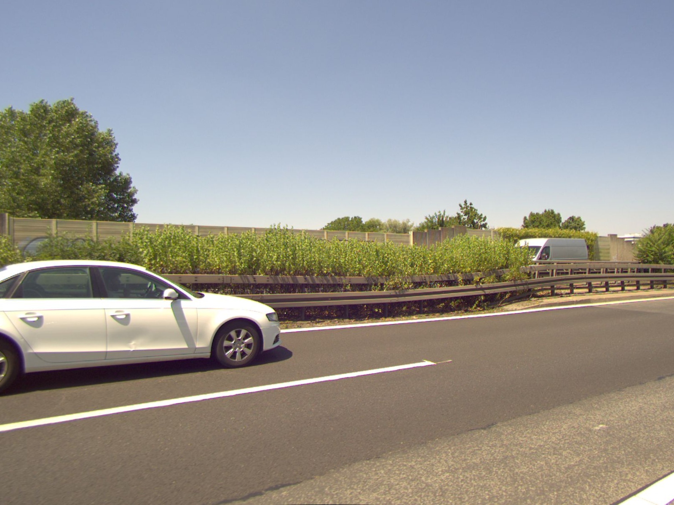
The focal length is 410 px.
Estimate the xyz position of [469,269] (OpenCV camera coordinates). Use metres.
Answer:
(4.29, 0.55, 13.48)

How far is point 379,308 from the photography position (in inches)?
474

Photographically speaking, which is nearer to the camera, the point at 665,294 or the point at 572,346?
the point at 572,346

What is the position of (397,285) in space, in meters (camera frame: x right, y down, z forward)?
(1.75, 0.92, 11.97)

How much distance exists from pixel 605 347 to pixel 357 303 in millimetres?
6291

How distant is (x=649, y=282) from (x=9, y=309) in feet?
82.8

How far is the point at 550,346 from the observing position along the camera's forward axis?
727cm

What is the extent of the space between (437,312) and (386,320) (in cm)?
216

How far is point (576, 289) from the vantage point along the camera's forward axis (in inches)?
658

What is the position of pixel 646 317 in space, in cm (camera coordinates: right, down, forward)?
(818, 164, 1106)

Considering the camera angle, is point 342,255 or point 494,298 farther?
point 494,298

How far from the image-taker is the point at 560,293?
1569cm

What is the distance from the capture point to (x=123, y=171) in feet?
119

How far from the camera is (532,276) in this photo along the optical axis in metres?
14.8

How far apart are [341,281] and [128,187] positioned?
3119 centimetres

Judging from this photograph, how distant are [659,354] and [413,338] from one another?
12.8 feet

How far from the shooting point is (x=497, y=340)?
25.3 ft

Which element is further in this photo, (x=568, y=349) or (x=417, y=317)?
(x=417, y=317)

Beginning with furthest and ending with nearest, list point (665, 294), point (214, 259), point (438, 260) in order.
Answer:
point (665, 294) → point (438, 260) → point (214, 259)

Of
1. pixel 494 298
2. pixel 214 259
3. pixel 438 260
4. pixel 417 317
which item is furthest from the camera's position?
pixel 494 298

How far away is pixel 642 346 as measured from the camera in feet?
24.1

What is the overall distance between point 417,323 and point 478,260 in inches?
204

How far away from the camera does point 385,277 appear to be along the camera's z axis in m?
11.5
